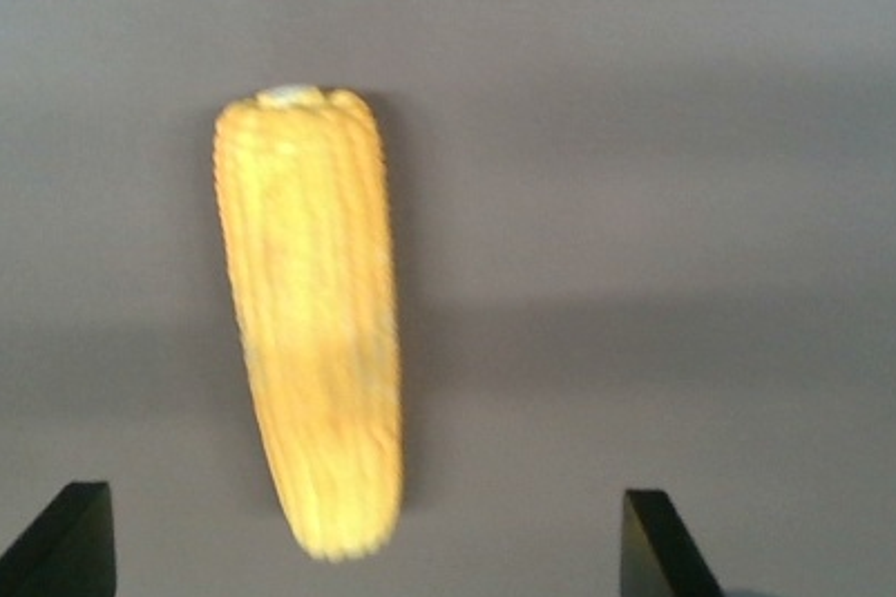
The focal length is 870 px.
Would the gripper still be short of the corn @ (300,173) after advancing 2 inches in the direction it points? -> Yes
With depth held fixed, what translation aligns the gripper with the corn? Reply in plain English. -> 1.0 inches left and 2.2 inches up to line up with the corn.
